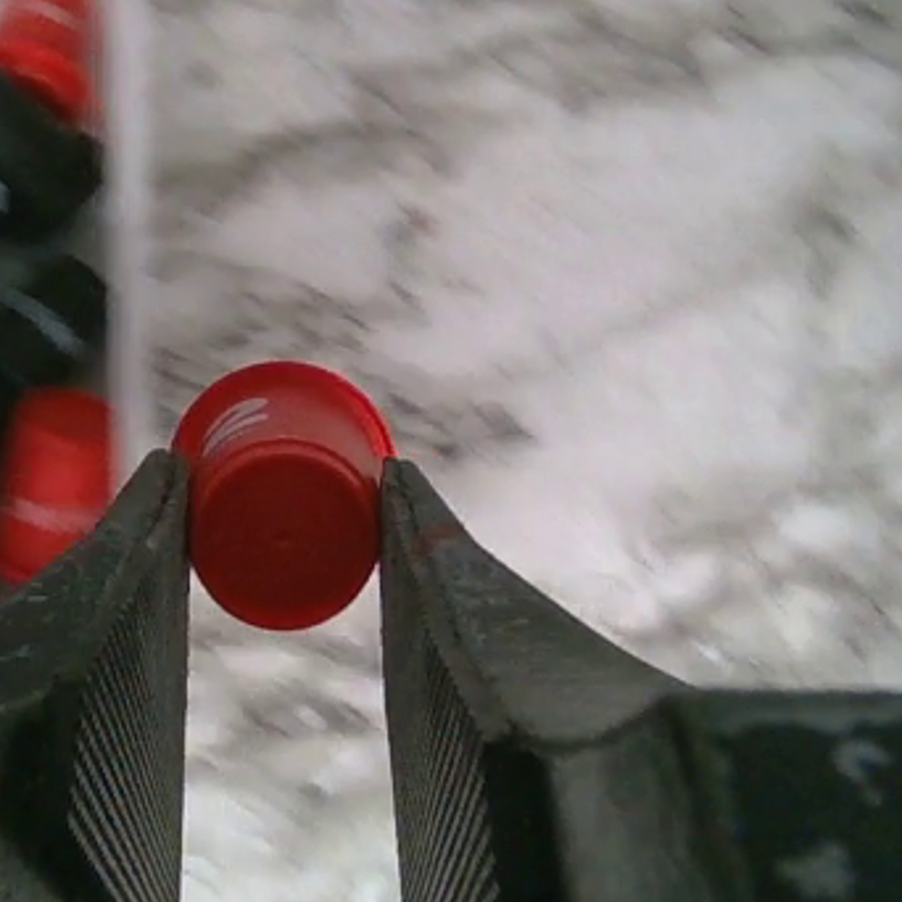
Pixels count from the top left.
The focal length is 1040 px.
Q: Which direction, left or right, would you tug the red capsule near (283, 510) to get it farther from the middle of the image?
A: left
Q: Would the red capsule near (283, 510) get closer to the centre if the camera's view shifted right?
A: no
